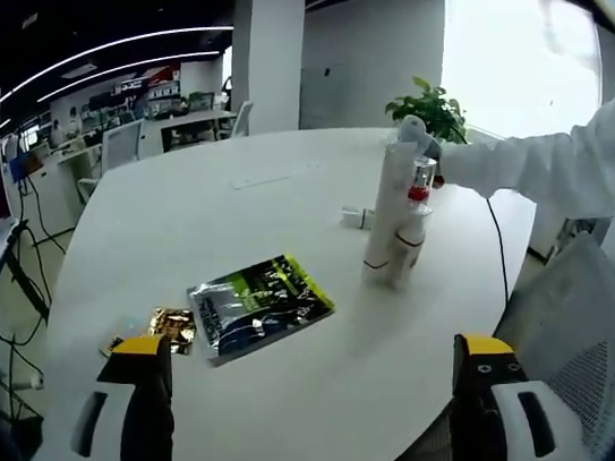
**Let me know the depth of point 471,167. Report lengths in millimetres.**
284

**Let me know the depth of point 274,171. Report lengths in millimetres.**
669

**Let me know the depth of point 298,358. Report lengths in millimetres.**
223

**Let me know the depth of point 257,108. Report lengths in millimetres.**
2660

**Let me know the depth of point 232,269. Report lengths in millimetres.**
332

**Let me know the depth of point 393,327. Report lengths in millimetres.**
255

